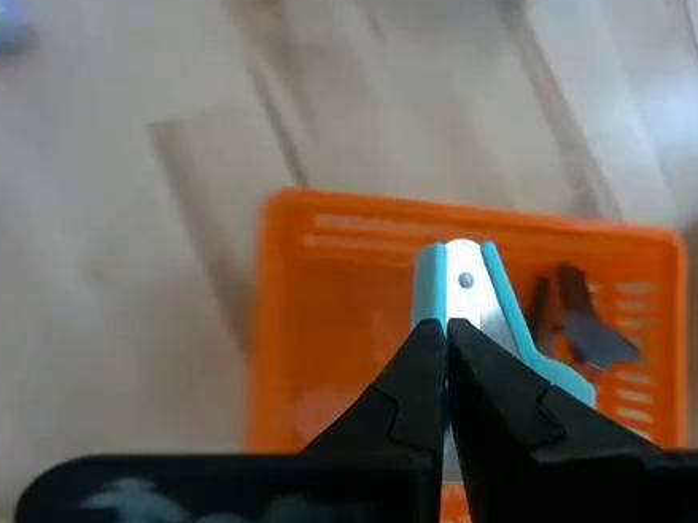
[request] At which pixel can you see an orange tray, and how far away, in centimeters?
[reply] (x=329, y=286), 20.7 cm
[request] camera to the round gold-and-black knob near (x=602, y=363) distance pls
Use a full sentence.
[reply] I can't tell, because I don't see any round gold-and-black knob.
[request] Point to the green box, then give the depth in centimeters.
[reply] There isn't a green box in this view.
